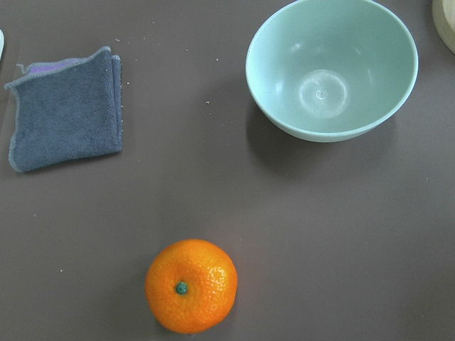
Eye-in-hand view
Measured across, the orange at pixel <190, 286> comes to 7 cm.
